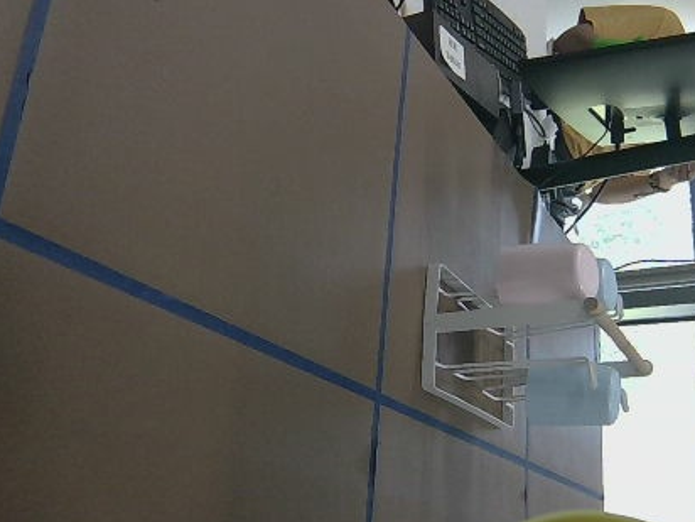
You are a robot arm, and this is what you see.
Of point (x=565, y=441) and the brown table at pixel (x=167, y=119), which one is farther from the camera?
Point (x=565, y=441).

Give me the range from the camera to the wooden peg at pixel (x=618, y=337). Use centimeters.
76.5 cm.

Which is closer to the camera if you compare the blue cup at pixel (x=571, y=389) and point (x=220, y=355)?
Point (x=220, y=355).

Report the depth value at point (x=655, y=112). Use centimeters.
120.3 cm.

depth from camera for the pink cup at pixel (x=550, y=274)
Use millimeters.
749 mm.

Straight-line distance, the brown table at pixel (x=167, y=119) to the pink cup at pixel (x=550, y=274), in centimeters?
40.9 cm.

